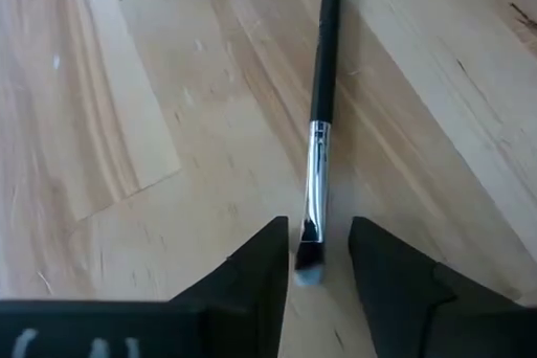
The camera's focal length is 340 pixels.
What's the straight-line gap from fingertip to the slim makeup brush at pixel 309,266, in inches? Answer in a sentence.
Measured at the fingertips, my distance to the slim makeup brush at pixel 309,266 is 0.5 inches.
